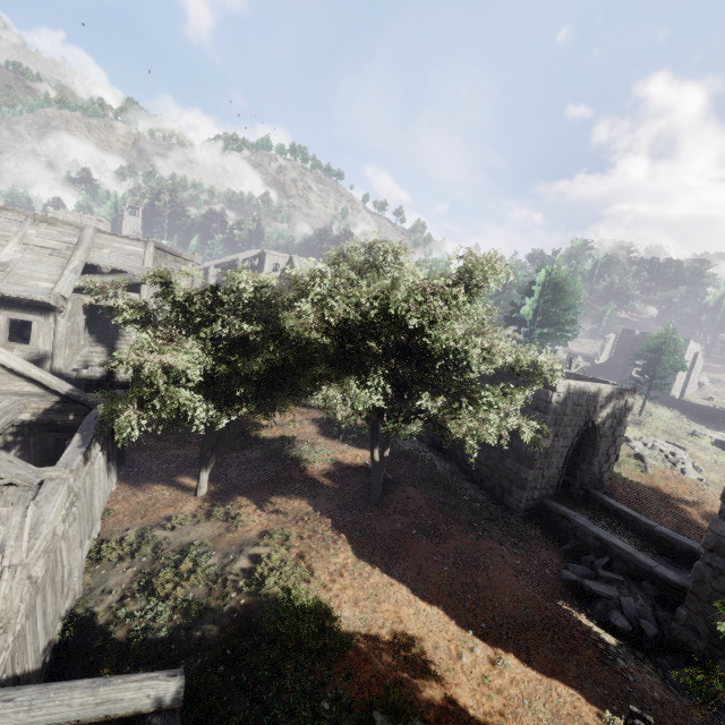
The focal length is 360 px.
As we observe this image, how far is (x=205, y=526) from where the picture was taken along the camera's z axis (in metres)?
10.9

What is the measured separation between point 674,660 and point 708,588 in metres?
2.03

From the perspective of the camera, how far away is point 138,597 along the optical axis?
28.3 feet

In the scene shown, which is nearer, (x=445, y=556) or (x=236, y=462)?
(x=445, y=556)

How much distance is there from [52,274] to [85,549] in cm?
1057

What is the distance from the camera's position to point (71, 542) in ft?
27.3

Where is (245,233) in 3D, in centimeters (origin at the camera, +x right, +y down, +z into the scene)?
(-2458, -2696, 7600)

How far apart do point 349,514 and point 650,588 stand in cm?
890

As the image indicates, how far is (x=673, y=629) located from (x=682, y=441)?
22761 millimetres

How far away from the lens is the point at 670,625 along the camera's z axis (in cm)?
945

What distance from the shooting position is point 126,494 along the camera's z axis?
41.8 feet

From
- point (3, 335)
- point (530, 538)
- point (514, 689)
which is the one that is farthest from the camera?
point (3, 335)

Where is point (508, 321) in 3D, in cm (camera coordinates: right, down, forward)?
(1235, -351, 3077)

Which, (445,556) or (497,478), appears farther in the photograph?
(497,478)

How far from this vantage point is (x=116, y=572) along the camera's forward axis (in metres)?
9.45

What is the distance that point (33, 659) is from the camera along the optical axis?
6.45m

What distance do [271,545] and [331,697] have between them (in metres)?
4.01

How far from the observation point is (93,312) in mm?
17984

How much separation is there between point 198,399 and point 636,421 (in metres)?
32.5

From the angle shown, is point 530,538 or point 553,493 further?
point 553,493

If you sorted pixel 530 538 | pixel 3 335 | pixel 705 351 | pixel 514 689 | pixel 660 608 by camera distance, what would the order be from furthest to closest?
pixel 705 351 > pixel 3 335 > pixel 530 538 > pixel 660 608 > pixel 514 689

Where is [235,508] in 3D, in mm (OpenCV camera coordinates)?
(-4079, 4659, 11602)

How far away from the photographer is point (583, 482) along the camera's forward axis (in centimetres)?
1502
